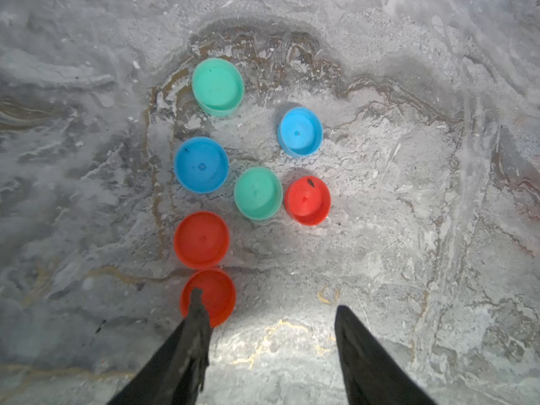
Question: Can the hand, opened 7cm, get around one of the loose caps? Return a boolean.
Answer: true

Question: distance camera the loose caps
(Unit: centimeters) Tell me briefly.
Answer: Looks like 12.4cm.

